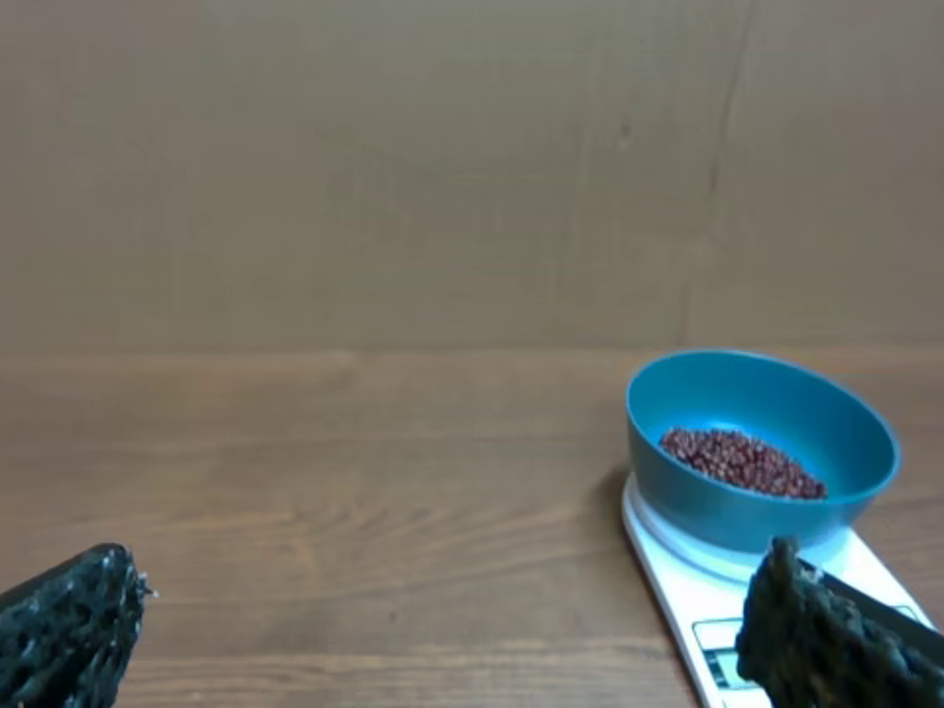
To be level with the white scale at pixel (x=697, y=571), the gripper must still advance 9.3 inches.
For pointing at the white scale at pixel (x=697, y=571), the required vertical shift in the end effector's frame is down.
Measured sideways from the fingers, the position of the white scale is 6.2 inches to the right.
